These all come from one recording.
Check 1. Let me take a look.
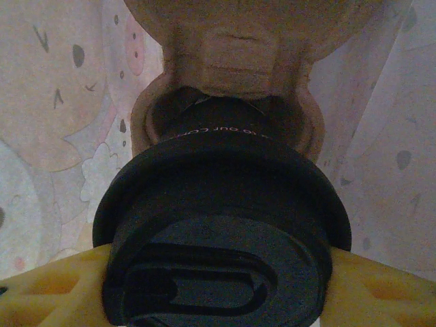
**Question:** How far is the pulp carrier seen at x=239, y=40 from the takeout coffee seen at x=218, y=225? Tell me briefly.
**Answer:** Just about 8.2 centimetres.

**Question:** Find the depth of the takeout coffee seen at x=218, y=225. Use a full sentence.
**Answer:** The camera is 6.5 centimetres from the takeout coffee seen at x=218, y=225.

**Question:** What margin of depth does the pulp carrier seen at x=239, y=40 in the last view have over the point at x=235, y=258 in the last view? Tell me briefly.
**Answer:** Depth difference is 4.2 centimetres.

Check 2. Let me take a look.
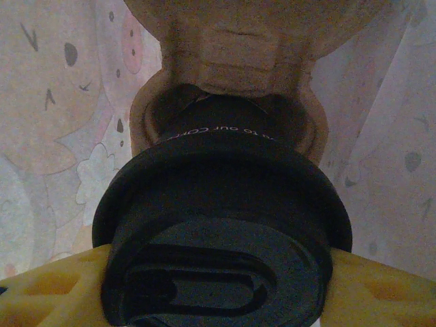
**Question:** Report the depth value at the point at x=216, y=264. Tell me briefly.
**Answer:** The camera is 6.9 centimetres from the point at x=216, y=264.

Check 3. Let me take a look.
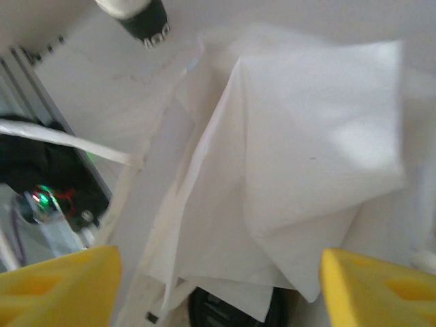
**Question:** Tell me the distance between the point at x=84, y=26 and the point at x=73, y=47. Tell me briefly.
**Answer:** Approximately 4.5 centimetres.

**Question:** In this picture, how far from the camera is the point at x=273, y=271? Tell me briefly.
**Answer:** The camera is 21.3 centimetres from the point at x=273, y=271.

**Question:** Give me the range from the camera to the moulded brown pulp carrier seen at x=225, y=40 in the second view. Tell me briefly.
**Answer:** It's 11.3 centimetres away.

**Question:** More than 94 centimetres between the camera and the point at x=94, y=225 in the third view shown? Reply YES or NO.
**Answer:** NO

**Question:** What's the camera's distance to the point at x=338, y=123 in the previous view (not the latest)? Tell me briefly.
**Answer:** That's 17.7 centimetres.

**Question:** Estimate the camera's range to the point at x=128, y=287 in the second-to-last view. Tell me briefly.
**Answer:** Its depth is about 7.3 centimetres.

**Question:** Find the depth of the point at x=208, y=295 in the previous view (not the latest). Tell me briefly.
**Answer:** Roughly 7.7 centimetres from the viewpoint.

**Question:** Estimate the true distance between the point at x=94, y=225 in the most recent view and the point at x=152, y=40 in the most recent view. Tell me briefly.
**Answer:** That's roughly 30.9 centimetres.

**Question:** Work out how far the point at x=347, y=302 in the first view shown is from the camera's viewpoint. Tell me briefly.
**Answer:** It's about 6.8 centimetres away.

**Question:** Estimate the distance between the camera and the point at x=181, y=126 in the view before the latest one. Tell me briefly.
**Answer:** 9.7 centimetres, roughly.

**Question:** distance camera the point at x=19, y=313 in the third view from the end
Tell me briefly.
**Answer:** Maybe 6.0 centimetres.

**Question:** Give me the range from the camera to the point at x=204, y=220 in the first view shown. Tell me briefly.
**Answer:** Maybe 6.4 centimetres.

